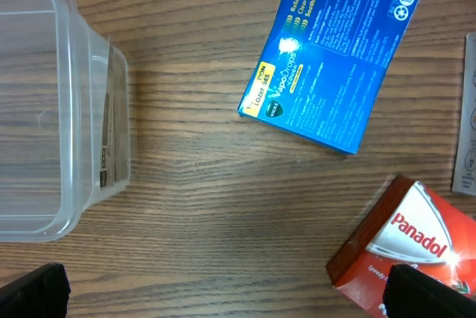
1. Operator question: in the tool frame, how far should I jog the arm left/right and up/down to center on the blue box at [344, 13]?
Right 8 centimetres, up 7 centimetres
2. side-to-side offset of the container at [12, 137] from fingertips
Left 17 centimetres
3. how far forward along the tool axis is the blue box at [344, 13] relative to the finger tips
16 centimetres
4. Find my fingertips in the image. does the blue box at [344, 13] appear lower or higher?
Higher
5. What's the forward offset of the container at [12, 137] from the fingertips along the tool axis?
18 centimetres
